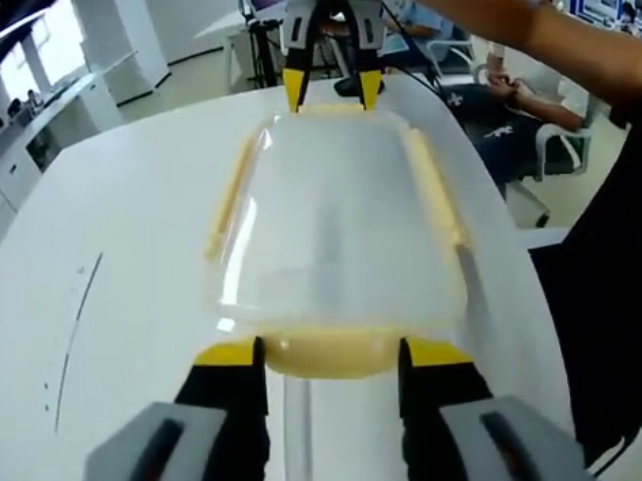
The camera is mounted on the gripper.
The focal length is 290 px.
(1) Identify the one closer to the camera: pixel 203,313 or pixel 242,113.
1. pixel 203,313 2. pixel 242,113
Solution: 1
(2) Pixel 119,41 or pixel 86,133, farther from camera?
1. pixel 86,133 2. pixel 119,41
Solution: 2
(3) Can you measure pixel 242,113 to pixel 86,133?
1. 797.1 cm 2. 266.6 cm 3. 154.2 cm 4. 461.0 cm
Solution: 2
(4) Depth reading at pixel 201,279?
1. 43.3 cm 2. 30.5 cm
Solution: 2
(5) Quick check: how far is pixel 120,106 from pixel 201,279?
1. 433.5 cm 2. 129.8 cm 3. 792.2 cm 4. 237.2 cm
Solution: 1
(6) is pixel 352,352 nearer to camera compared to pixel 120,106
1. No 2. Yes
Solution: 2
